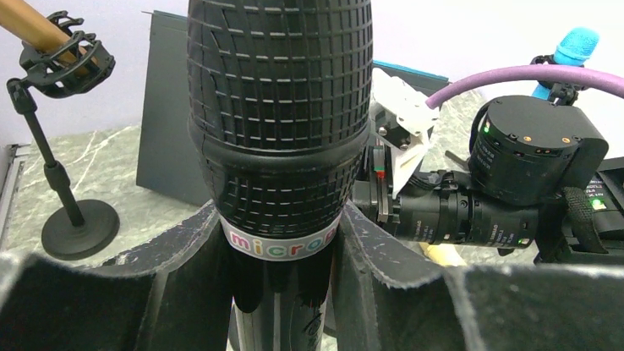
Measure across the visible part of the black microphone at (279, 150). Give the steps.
Physical size ≈ 3.7 cm
Edges: (199, 150), (361, 150)
Size in the image = 361 - 199 = 162 px
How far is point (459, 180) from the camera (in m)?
0.28
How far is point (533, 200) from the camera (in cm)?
24.6
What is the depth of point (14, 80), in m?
0.40
